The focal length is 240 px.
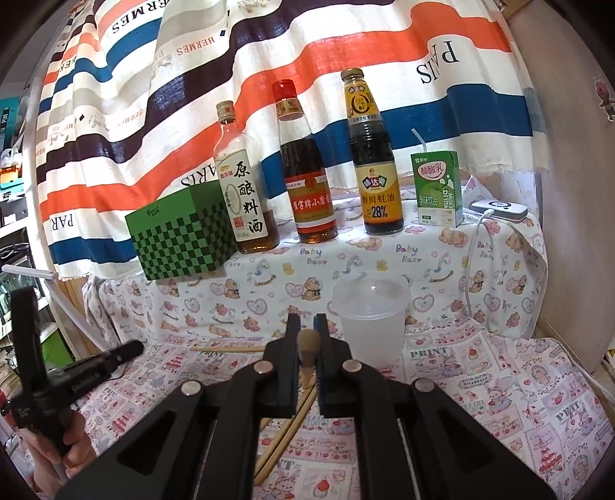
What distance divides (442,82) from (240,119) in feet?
1.04

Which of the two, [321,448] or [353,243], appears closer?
[321,448]

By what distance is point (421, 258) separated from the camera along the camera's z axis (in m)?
0.29

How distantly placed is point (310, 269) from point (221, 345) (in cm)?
22.3

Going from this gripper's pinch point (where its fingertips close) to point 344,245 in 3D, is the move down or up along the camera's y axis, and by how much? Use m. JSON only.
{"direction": "up", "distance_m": 0.056}

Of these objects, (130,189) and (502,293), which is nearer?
(502,293)

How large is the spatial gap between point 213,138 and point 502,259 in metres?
0.55

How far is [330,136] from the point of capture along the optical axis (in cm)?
31.6

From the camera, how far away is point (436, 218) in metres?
0.30

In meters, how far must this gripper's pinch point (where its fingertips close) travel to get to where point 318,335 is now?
0.03

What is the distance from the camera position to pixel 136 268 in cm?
44.5

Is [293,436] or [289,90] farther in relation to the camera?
[289,90]

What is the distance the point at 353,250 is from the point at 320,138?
6.97 inches

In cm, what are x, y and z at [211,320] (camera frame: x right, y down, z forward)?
(-17.4, 11.2, 40.1)

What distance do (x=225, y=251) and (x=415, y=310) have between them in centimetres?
31.7

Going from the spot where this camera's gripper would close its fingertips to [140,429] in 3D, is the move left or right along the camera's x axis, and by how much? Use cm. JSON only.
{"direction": "left", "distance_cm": 4.9}

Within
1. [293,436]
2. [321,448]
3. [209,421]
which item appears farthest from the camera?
[293,436]

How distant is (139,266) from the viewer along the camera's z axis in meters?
0.45

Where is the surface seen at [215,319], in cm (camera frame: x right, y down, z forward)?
(-16.6, 11.0, 39.9)

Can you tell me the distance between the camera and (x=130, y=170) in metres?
0.37

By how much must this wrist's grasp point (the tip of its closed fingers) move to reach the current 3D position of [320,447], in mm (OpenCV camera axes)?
(14, 152, 52)

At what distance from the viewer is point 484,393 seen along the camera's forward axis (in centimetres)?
17.4

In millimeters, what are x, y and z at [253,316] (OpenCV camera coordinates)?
(-88, 96, 383)

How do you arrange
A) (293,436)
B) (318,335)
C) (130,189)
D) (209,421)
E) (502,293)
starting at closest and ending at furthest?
(209,421), (318,335), (293,436), (502,293), (130,189)

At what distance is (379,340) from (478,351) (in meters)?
0.14

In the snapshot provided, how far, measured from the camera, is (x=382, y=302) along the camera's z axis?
237mm

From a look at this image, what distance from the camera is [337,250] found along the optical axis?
0.32 metres
